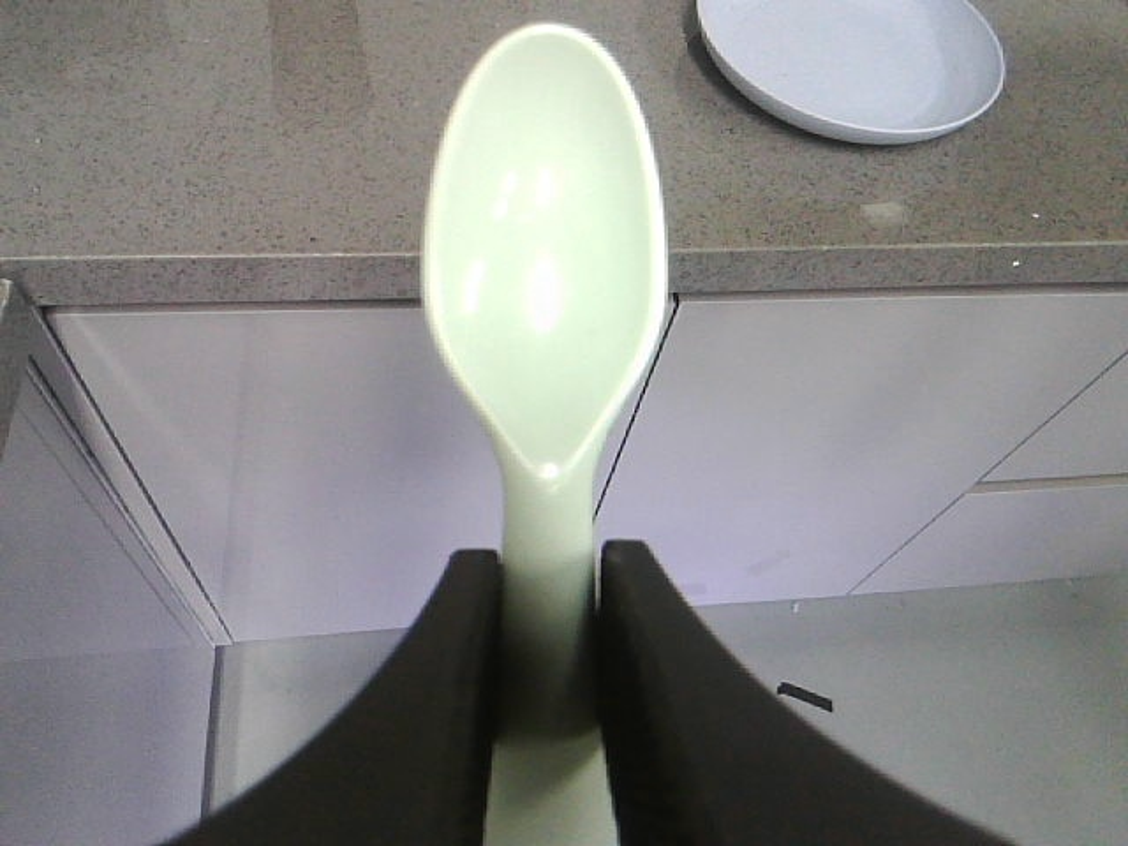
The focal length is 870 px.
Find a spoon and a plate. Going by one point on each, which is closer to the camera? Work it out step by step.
Spoon: pixel (541, 228), depth ≈ 12.0 cm
Plate: pixel (864, 71), depth ≈ 64.0 cm
Depths: 12.0 < 64.0
Answer: spoon
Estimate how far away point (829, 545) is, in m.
1.025
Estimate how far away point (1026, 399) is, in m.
0.764
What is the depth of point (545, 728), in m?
0.113
